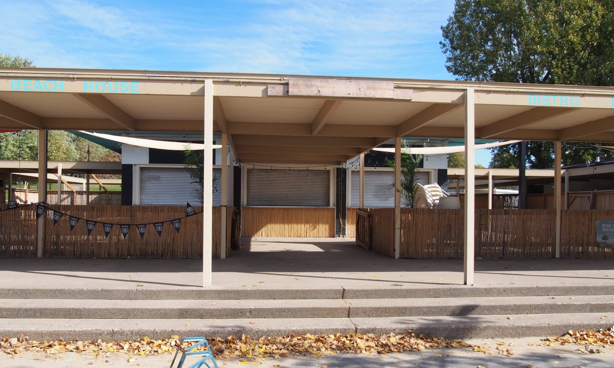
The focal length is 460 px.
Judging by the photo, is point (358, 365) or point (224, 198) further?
point (224, 198)

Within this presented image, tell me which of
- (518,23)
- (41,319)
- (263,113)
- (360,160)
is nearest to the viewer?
(41,319)

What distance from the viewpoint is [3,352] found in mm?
5055

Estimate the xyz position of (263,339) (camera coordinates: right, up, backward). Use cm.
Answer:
(-51, -186, -545)

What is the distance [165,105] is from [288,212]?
28.5 ft

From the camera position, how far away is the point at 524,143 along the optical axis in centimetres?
1549

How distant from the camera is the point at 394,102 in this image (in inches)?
303

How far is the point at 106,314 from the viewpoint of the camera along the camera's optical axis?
585 cm

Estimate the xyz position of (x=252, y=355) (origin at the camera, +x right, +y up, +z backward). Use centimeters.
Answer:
(-61, -192, -510)

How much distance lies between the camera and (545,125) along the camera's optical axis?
987 cm

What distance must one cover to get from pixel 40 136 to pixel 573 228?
1185cm

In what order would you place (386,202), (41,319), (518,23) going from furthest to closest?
(518,23), (386,202), (41,319)

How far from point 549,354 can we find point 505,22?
21.9 m

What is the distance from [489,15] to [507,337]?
2209cm

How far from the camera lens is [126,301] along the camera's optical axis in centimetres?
623

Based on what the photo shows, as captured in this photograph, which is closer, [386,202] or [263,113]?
[263,113]

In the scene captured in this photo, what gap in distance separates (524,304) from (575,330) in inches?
25.9

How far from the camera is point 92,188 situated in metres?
35.1

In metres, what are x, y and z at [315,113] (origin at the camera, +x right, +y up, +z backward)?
(0.16, 1.39, -9.06)

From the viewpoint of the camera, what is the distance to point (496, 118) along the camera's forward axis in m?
9.45

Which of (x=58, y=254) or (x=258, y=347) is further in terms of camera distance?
(x=58, y=254)

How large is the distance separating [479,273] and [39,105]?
8.48 m

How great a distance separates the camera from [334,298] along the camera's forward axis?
649cm
